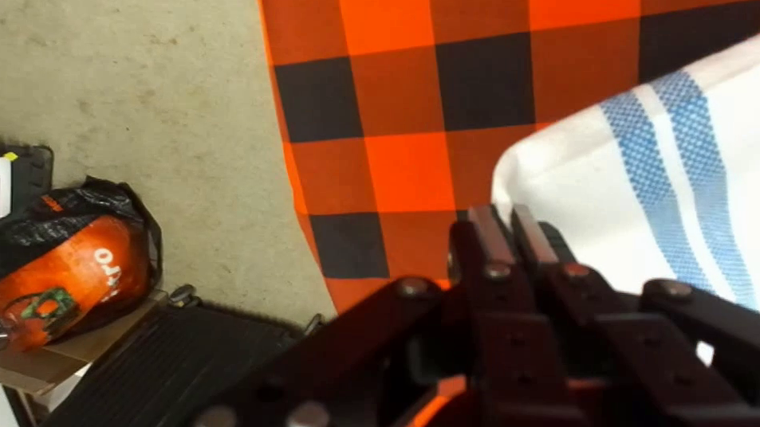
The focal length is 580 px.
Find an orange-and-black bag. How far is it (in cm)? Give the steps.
Location: (79, 267)
Edge pixels: (23, 209), (93, 329)
Span in the image = √((93 - 23)² + (329 - 209)²) = 139 px
Real span ≈ 31.2 cm
Distance from the camera = focal length · real span / span in the image = 580 · 31.2 / 139 = 130.2 cm
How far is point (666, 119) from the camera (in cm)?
18.3
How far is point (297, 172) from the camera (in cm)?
31.4
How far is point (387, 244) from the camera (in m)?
0.314
